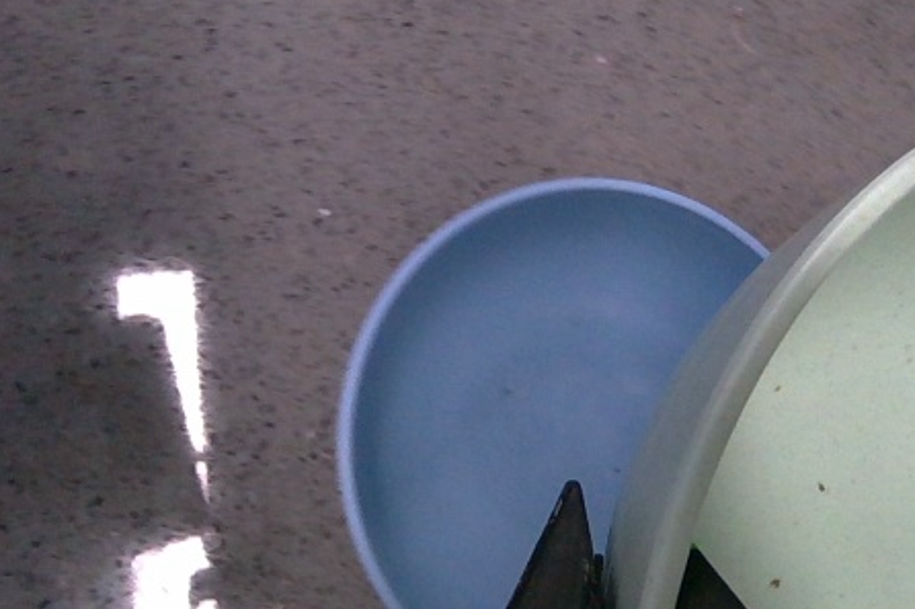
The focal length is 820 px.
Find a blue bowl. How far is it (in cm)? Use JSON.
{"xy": [522, 345], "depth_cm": 22.5}
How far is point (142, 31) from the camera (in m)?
0.241
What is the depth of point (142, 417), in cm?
21.8
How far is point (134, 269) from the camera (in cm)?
22.6
